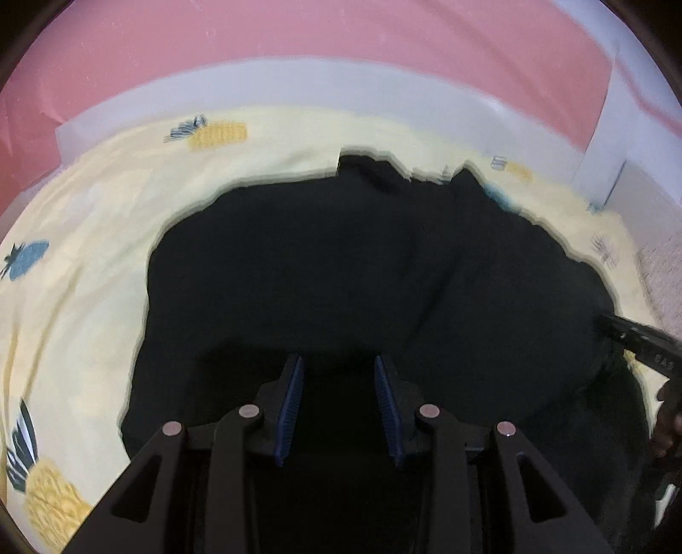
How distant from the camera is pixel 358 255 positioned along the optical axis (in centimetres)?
17.9

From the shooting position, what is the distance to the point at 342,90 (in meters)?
0.441

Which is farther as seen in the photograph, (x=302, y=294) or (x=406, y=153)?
(x=406, y=153)

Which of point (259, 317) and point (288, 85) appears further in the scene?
point (288, 85)

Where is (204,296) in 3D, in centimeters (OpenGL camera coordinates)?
(-8.4, -0.3, -15.3)

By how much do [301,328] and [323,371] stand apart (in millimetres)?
27

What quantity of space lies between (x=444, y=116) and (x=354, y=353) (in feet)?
2.026

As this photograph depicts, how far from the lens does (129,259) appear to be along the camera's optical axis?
8.16 inches

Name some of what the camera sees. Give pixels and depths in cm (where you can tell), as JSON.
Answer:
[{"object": "large black garment", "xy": [362, 273], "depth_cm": 17.1}, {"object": "white wall panel", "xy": [605, 141]}, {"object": "yellow pineapple-print sheet", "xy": [85, 239]}]

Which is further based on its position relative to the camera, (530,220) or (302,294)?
(530,220)

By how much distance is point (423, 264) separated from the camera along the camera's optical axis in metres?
0.186

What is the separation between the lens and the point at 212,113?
427mm

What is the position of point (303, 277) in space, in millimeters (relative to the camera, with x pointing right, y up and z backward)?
(-21, 9, -164)

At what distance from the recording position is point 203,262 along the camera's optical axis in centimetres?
16.9

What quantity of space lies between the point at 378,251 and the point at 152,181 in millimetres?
346

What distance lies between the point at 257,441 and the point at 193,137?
51.1cm

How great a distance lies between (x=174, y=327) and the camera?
14.2cm

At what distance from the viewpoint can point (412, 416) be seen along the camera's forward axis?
74 mm
